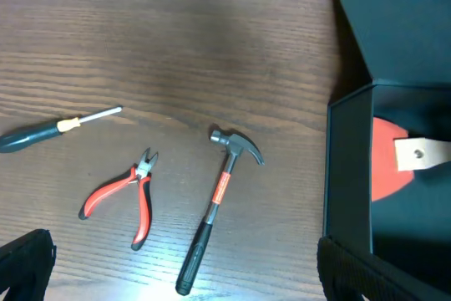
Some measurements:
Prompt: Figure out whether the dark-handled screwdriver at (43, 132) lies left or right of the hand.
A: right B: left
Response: B: left

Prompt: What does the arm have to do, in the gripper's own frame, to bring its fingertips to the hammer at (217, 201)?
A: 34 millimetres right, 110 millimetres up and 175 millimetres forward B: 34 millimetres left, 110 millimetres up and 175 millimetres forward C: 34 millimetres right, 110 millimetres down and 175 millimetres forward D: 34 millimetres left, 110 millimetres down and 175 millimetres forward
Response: C: 34 millimetres right, 110 millimetres down and 175 millimetres forward

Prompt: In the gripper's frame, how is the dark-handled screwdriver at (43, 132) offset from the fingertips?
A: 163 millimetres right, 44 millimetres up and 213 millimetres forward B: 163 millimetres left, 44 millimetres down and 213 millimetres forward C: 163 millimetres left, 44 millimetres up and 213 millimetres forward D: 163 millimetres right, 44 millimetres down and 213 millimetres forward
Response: B: 163 millimetres left, 44 millimetres down and 213 millimetres forward

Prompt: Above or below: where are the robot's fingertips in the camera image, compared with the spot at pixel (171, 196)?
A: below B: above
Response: A: below

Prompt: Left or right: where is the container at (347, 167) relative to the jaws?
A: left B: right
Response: B: right

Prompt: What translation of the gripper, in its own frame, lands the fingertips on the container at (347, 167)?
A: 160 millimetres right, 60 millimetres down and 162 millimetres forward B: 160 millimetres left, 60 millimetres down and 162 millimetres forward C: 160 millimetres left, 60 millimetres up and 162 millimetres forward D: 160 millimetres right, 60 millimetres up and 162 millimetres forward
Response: A: 160 millimetres right, 60 millimetres down and 162 millimetres forward

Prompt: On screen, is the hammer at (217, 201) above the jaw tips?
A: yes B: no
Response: A: yes

